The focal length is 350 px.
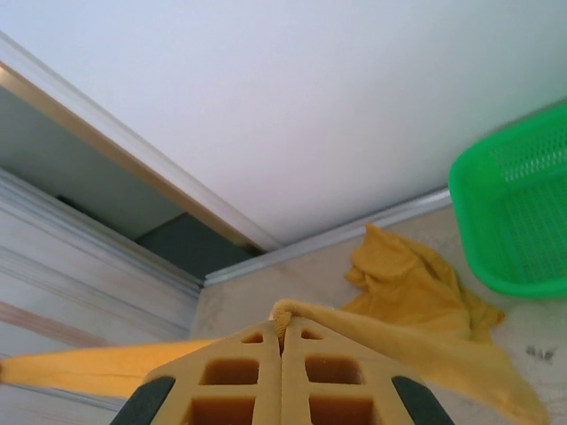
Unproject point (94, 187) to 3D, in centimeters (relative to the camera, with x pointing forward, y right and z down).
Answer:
(324.5, -175.0, -21.6)

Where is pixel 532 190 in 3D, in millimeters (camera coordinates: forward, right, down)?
(550, 398, -31)

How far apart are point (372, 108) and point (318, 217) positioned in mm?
335

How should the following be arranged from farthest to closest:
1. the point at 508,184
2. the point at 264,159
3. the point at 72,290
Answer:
the point at 72,290 > the point at 264,159 > the point at 508,184

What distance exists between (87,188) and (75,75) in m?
3.002

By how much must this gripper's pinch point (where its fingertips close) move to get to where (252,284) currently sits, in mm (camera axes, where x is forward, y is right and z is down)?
(803, -76, 157)

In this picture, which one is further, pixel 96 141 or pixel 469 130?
pixel 96 141

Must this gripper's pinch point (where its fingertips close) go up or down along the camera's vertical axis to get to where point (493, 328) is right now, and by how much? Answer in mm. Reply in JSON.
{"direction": "down", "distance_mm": 131}

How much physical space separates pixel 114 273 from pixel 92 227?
0.131 meters

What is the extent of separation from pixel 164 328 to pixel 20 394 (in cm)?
34.3

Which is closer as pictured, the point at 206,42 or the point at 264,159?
the point at 206,42

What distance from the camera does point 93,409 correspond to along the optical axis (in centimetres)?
78.1

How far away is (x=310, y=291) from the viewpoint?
29.50 inches

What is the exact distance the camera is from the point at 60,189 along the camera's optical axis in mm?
3323

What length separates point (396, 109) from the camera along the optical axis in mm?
604

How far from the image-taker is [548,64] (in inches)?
20.15

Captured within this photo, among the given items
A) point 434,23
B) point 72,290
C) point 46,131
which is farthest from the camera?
point 46,131

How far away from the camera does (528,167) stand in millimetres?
547

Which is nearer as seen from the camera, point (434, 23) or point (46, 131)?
point (434, 23)

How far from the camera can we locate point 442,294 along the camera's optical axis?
0.536 m

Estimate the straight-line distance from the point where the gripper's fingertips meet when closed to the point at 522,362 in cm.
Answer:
49.1

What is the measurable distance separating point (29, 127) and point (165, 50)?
2.838m

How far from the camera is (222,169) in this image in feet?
2.581

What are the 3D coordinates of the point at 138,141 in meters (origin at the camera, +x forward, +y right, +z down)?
(0.753, -0.309, -0.150)

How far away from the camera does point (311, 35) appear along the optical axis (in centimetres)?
52.5

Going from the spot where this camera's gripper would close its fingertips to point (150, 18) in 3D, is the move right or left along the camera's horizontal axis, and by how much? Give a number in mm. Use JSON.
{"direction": "left", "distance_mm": 204}

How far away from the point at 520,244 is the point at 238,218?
0.623 m
